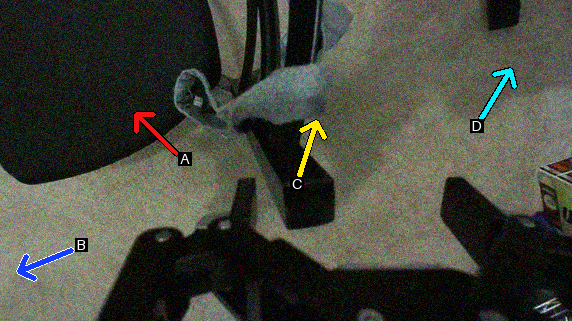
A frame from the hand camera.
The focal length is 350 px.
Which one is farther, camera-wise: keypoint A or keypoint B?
keypoint B
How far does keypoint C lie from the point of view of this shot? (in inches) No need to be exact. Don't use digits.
forty-three inches
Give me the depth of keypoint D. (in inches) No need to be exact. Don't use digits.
forty-one inches
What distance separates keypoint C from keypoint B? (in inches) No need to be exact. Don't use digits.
forty-six inches
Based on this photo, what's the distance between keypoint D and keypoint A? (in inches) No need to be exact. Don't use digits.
forty-one inches
